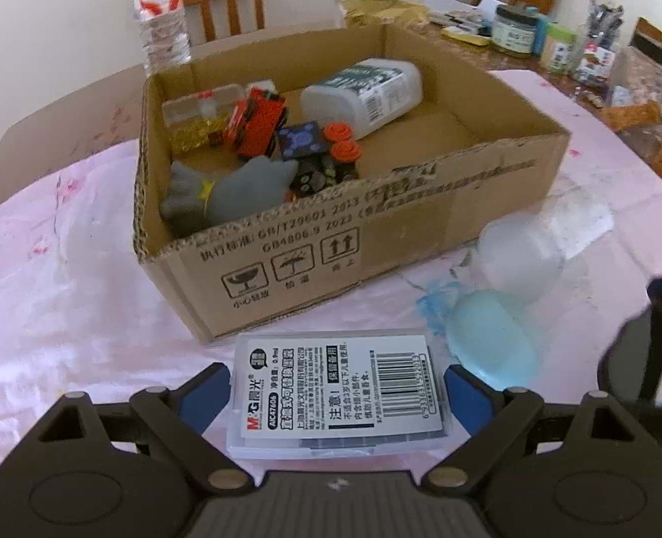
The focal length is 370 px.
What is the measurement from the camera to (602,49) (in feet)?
1.24

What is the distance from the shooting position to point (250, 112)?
22.5 centimetres

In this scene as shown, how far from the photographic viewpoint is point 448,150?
0.892ft

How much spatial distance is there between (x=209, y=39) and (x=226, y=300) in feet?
3.79

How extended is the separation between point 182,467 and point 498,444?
2.56 inches

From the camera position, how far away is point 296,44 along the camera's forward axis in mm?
320

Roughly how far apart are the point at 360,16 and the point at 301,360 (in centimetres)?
50.3

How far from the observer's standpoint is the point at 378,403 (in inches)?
5.22

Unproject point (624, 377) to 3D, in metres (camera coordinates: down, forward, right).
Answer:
(0.050, 0.130, 0.138)

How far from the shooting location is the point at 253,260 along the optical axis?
16.2 cm

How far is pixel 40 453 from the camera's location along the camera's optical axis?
0.173 ft

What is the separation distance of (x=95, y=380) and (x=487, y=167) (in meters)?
0.25

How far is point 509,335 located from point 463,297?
34 mm

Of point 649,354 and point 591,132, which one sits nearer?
point 649,354

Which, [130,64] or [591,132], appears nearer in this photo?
[591,132]

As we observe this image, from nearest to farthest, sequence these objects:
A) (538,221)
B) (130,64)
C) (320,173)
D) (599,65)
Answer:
(538,221) → (320,173) → (599,65) → (130,64)

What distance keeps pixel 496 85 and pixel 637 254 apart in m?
0.18

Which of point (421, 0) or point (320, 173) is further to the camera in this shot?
point (421, 0)

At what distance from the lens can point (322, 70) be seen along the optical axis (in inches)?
13.87

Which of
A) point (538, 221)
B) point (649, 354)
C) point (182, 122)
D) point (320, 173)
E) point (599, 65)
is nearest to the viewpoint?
point (649, 354)

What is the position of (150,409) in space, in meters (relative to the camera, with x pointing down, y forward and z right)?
(0.035, 0.082, -0.046)

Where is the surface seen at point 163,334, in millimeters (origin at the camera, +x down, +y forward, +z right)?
(37, 199, -98)

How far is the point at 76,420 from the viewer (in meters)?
0.07
